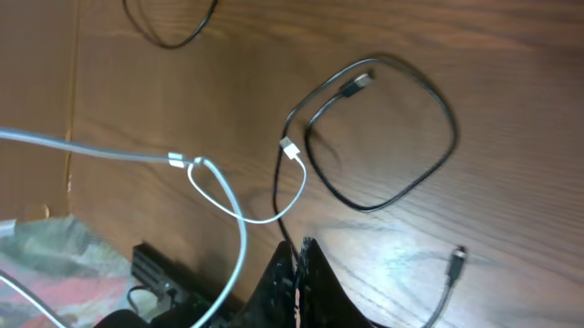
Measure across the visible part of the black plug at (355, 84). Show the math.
Real size ≈ 3.6 cm
Opposite edges: (341, 93), (372, 75)
Size in pixels = √((372 − 341)² + (93 − 75)²) = 36 px
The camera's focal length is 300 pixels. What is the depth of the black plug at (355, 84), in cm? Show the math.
Distance = focal length × real size / size in pixels = 300 × 3.6 / 36 = 30.0 cm
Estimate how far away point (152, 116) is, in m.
0.531
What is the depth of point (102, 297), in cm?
92.9
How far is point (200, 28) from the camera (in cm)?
44.7
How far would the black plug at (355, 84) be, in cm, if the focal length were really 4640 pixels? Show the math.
Distance = focal length × real size / size in pixels = 4640 × 3.6 / 36 = 464.0 cm
